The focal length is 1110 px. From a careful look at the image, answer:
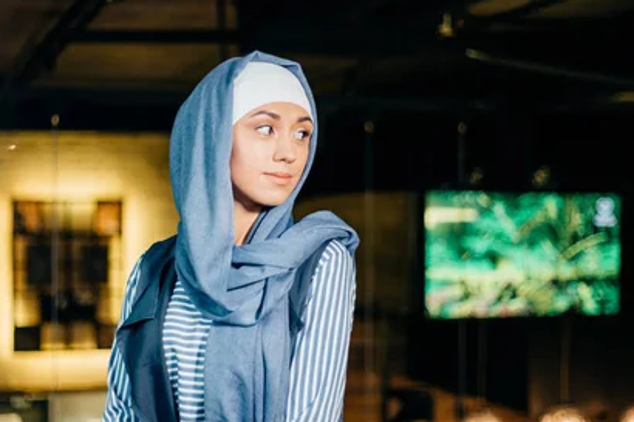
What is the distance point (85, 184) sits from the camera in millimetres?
5472

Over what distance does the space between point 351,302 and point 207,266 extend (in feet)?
0.74

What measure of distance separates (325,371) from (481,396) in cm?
561

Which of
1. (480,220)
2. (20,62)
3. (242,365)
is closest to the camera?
(242,365)

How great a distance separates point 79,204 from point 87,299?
1.53 feet

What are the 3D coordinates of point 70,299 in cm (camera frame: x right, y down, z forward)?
(-121, 43, 544)

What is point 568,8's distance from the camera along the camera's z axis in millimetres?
5745

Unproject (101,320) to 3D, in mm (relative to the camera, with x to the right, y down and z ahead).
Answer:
(-1064, 542, 5465)

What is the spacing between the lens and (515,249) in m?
6.68

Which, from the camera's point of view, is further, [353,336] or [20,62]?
[353,336]

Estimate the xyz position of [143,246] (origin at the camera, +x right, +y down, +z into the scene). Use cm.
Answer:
(-85, 17, 543)

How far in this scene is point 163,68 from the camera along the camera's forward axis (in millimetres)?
5066

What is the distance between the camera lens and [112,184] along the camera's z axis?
5418 millimetres

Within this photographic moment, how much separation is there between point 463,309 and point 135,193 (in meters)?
2.15

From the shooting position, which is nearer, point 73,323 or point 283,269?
point 283,269

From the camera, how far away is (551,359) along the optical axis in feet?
24.1

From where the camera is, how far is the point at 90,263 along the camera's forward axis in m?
5.48

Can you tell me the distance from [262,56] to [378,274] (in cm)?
494

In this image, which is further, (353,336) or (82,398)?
(353,336)

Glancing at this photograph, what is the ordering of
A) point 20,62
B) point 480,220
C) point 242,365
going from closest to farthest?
point 242,365, point 20,62, point 480,220

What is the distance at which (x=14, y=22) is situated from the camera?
4718 millimetres

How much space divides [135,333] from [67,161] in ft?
12.7

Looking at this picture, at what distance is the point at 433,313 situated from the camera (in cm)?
646
